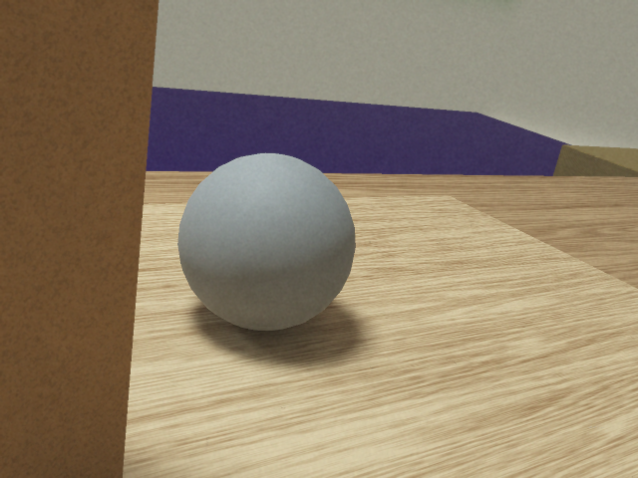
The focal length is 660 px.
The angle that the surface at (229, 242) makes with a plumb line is 13 deg.
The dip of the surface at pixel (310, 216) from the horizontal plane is 50 deg.
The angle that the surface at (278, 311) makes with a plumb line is 25 deg.
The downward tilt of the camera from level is 20 deg.
